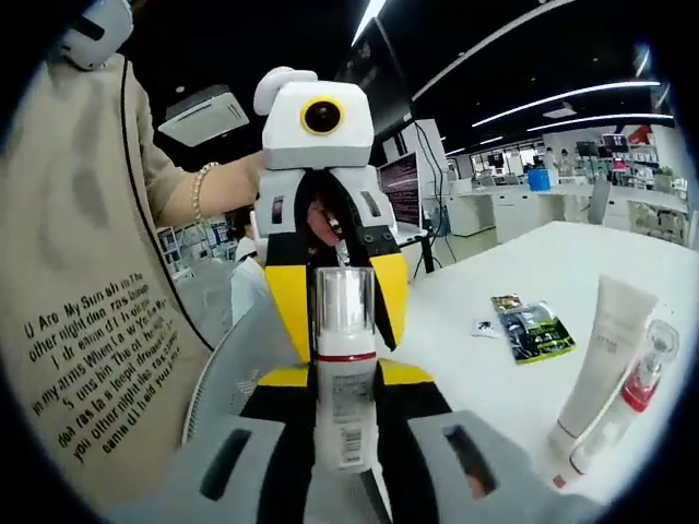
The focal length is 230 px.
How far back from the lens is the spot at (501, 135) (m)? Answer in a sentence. Measured from the camera, the spot at (501, 135) is 3.994 meters away.
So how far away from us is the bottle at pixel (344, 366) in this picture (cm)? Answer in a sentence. The distance between the lens and the bottle at pixel (344, 366) is 9.0 centimeters.
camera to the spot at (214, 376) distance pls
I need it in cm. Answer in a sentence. In this image, the depth of the spot at (214, 376) is roughly 18.7 centimeters.
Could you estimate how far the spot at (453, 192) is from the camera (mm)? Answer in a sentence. The z-distance from the camera to the spot at (453, 192) is 3493 millimeters.
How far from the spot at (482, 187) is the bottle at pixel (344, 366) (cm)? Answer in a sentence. Between the bottle at pixel (344, 366) and the spot at (482, 187), the distance is 432.2 centimeters.
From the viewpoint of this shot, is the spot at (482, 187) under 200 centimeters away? no
